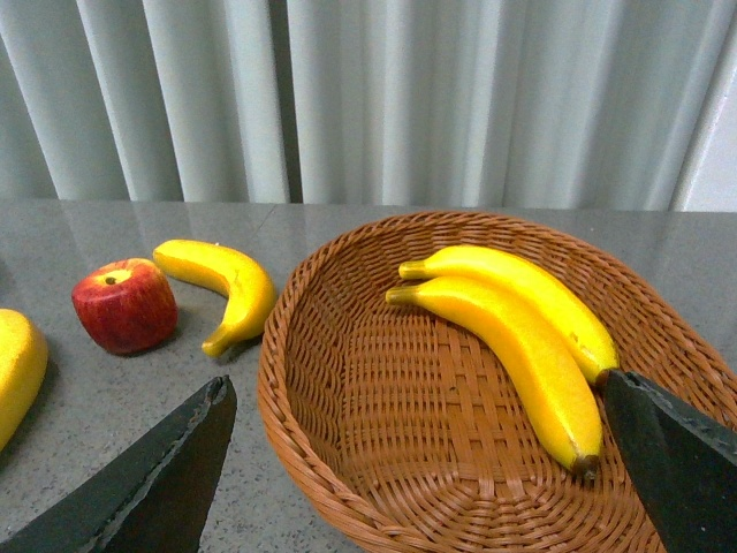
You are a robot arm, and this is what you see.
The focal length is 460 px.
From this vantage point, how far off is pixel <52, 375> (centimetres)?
33.9 cm from the camera.
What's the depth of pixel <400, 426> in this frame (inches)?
Estimated at 11.0 in.
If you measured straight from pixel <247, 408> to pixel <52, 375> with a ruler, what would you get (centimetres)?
It comes to 15.8 cm.
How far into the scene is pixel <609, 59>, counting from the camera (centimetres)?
I'd say 54.7 cm.
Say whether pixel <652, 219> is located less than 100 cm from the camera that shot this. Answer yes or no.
Yes.
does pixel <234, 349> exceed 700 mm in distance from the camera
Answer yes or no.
No.
